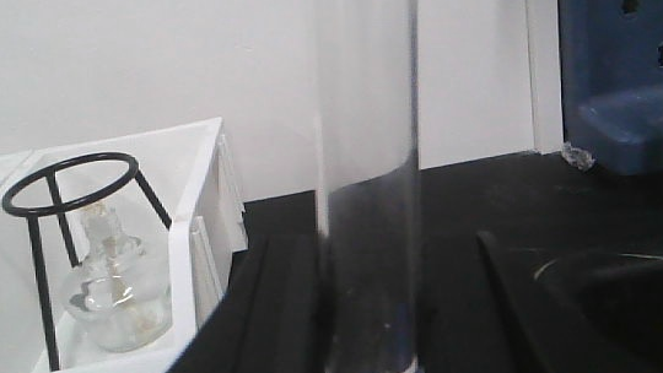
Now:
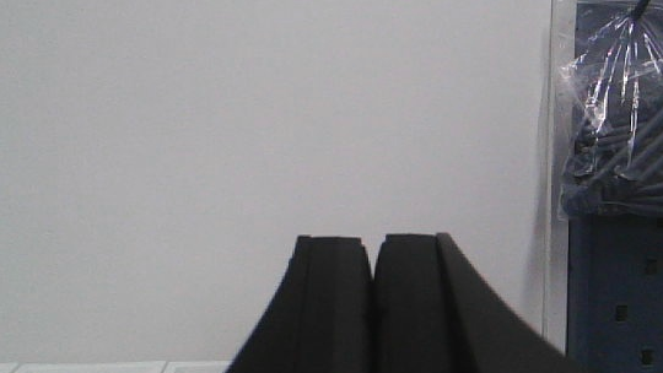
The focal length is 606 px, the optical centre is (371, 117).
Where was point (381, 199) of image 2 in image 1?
out of view
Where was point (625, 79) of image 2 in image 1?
out of view
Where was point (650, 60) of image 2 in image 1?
out of view
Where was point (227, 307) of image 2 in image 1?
[108, 79]
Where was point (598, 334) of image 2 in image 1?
[601, 35]
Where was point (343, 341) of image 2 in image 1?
on the gripper
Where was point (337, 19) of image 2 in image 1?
out of view
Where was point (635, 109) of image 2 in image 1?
out of view
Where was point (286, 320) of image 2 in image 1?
on the gripper
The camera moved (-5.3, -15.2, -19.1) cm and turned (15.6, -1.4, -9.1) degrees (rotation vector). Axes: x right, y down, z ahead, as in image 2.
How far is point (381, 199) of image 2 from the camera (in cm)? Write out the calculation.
Match in image 1: out of view, so can't triangulate
Depth by eye ≈ 74.6 cm
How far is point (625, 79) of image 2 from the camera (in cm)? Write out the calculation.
Match in image 1: out of view, so can't triangulate
Depth by eye ≈ 68.8 cm
